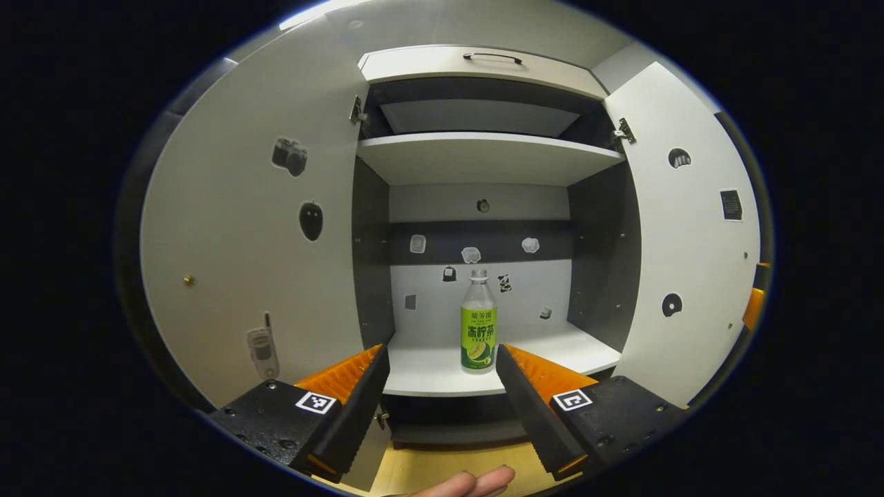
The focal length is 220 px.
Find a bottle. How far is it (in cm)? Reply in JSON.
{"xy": [477, 306], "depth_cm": 31.9}
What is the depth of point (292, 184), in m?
0.150
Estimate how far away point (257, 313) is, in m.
0.106
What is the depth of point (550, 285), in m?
0.529
